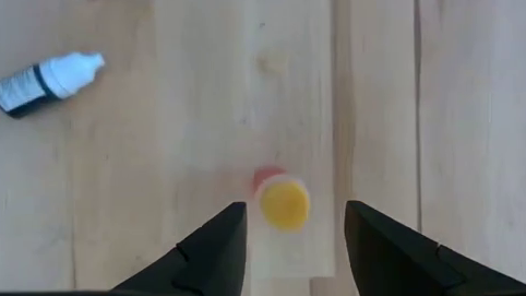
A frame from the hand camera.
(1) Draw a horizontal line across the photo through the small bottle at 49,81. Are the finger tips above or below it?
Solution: below
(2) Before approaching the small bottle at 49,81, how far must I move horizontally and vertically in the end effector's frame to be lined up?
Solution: 10.9 cm left / 3.3 cm up
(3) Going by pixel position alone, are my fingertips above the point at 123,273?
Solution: yes
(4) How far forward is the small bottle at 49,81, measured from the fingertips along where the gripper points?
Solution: 6.4 cm
